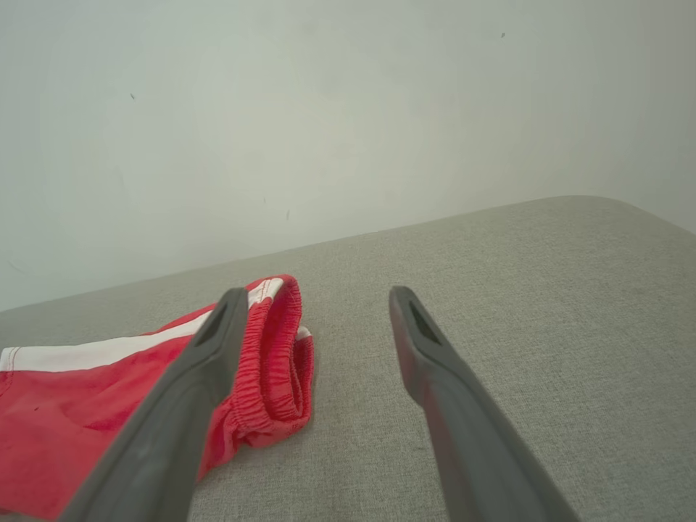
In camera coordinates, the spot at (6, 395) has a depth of 9.8 in.
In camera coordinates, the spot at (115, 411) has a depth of 8.6 in.
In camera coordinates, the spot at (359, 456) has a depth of 7.9 in.
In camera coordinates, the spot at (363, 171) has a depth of 22.6 in.
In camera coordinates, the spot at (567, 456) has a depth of 7.2 in.
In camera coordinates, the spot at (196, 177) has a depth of 22.5 in.
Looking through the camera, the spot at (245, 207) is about 23.5 in away.
